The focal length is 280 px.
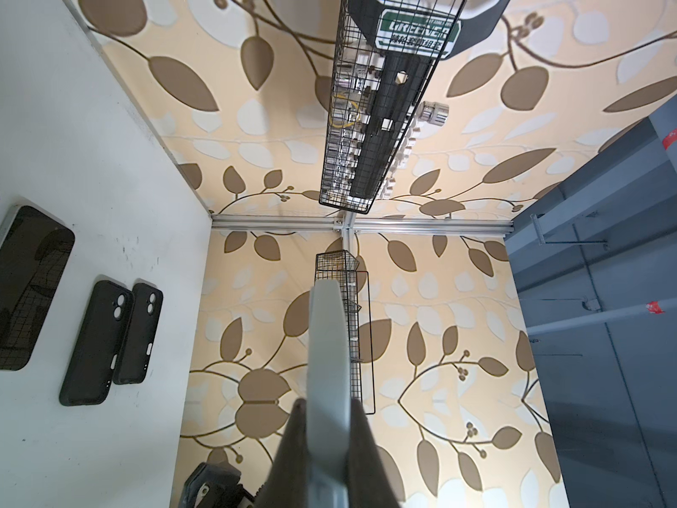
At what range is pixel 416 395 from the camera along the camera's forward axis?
759 millimetres

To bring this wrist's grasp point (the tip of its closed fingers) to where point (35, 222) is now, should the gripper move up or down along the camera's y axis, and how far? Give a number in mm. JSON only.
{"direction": "up", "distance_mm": 82}

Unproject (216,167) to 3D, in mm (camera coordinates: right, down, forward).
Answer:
(-290, -192, 658)

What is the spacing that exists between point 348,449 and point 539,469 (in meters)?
0.942

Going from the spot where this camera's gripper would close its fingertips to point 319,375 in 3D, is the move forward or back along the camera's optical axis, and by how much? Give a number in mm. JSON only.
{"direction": "back", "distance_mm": 20}

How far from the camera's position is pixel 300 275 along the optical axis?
2.802ft

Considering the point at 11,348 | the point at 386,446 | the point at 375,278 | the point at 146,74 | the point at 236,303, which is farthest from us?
the point at 375,278

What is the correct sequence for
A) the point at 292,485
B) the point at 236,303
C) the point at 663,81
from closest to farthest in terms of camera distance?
the point at 292,485, the point at 663,81, the point at 236,303

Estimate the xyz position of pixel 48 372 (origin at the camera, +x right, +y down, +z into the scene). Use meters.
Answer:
(-0.331, 0.126, 0.309)

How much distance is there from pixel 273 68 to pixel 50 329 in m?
0.446

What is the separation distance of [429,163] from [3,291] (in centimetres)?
71.2

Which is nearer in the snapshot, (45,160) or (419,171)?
(45,160)

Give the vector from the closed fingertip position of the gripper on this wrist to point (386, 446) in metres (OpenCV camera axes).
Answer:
(0.124, 0.398, 0.617)

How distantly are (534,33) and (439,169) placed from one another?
0.967 feet

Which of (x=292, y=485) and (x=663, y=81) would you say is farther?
(x=663, y=81)

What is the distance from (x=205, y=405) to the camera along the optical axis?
27.97 inches

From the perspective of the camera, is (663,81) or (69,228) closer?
(69,228)

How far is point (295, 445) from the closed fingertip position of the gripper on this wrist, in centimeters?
2.5

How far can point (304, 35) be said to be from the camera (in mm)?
409

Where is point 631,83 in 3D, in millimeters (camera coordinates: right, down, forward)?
(494, -270, 499)

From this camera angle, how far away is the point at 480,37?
258mm

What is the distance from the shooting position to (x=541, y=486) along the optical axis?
713mm

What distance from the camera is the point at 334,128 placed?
0.347 m

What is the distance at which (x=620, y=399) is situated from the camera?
2471 millimetres

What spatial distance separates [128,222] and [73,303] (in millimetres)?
148

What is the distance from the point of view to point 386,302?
839mm

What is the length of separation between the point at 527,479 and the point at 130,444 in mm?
880
